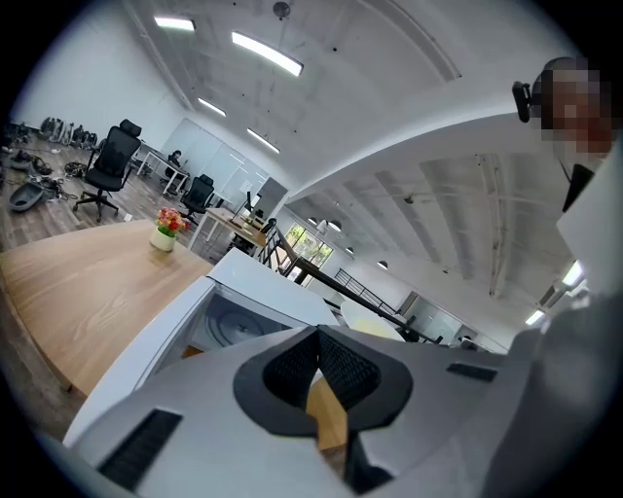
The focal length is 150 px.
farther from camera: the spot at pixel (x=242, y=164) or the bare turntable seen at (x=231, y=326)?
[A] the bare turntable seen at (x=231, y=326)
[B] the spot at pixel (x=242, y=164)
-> [B]
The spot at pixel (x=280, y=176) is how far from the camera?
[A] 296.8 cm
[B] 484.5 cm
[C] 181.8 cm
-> [B]
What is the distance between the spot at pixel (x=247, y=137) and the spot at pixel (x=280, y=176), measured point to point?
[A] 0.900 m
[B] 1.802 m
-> [B]
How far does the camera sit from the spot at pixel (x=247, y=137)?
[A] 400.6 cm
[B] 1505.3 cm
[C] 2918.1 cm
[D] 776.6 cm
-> [A]
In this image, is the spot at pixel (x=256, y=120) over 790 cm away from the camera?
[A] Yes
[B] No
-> [B]
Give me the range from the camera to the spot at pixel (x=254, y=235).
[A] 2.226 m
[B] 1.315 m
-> [A]
